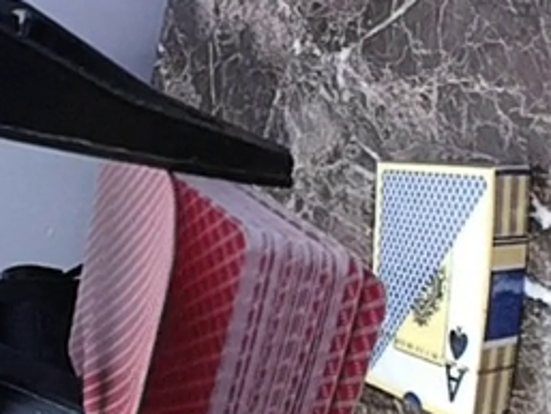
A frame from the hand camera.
Please tell me the depth of pixel (294, 247) as seen from the camera. Tell me briefly.
Answer: Seen from the camera, pixel (294, 247) lies at a depth of 10.0 cm.
Need the farther of pixel (78, 400) and pixel (5, 342) from the camera. Tell me briefly.
Answer: Of pixel (78, 400) and pixel (5, 342), the one farther from the camera is pixel (5, 342).
From the camera's point of view, is pixel (264, 3) or pixel (350, 58) farther away? Tell me briefly.
Answer: As for pixel (350, 58) and pixel (264, 3), the farther away is pixel (264, 3).
